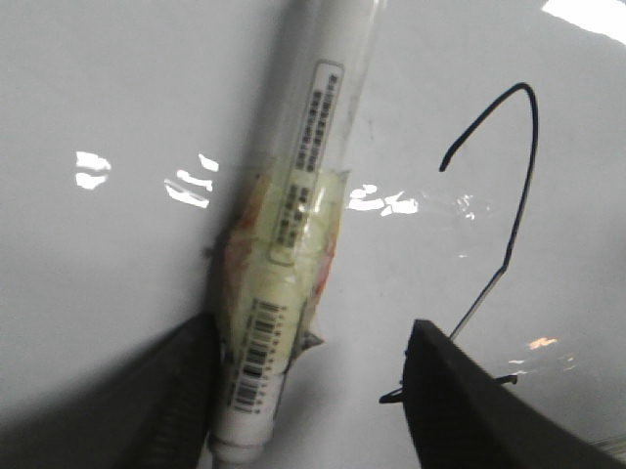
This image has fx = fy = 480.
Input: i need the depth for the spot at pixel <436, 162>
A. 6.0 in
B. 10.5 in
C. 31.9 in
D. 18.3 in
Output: A
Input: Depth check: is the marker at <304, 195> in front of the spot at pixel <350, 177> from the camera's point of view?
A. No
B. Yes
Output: B
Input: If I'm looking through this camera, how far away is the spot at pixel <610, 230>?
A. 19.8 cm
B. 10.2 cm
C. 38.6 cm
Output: A
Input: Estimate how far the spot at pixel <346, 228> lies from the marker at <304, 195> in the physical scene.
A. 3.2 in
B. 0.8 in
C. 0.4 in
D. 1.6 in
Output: D
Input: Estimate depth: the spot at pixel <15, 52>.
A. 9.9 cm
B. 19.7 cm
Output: A
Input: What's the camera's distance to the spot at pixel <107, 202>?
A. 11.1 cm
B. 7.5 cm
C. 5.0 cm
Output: A
